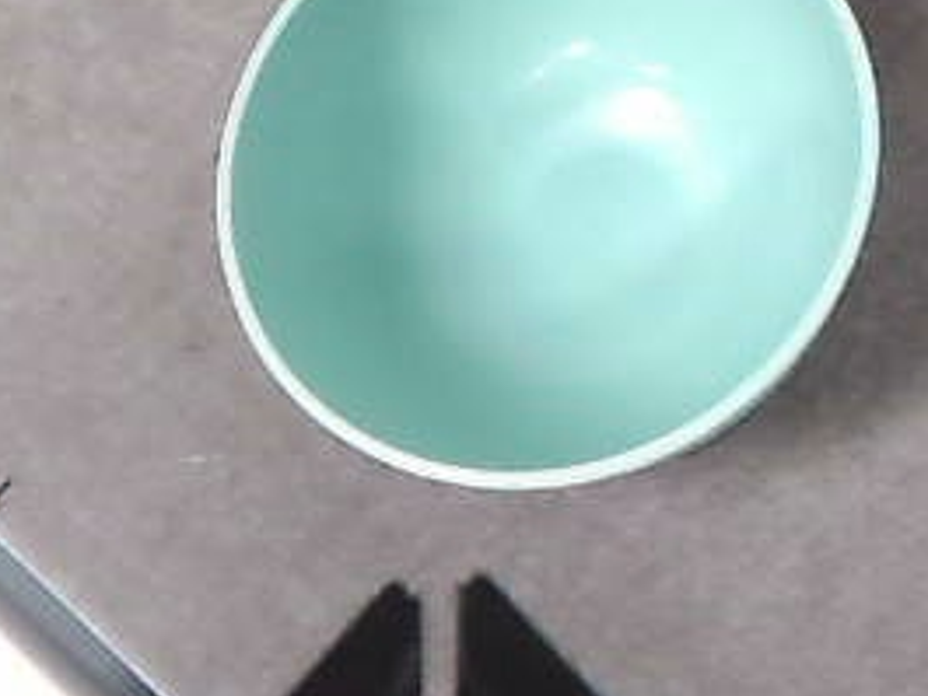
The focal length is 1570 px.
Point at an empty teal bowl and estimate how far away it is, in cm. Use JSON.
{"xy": [544, 166], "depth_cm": 33.3}
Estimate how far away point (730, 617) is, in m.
0.298
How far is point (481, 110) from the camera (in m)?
0.333
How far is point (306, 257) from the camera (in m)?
0.309
